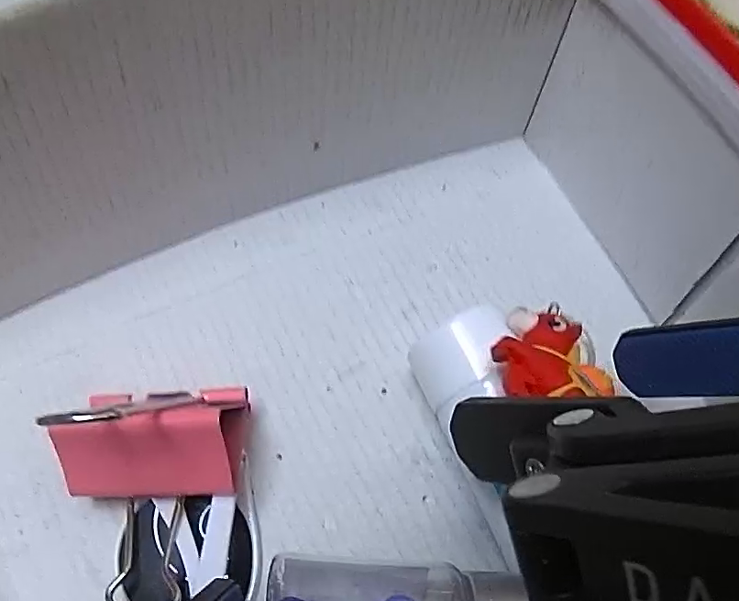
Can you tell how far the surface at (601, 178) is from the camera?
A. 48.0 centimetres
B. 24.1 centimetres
B.
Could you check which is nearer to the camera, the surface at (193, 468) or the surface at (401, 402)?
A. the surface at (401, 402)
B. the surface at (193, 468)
B.
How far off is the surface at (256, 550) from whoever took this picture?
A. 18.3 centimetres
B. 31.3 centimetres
A.
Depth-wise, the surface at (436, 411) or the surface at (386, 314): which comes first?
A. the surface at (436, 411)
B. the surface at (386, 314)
A.
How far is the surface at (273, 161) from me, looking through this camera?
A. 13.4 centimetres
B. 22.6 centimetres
B.
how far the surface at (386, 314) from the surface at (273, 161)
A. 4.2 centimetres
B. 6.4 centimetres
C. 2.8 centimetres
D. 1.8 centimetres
B.
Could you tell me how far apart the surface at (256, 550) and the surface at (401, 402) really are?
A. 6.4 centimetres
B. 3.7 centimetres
A.
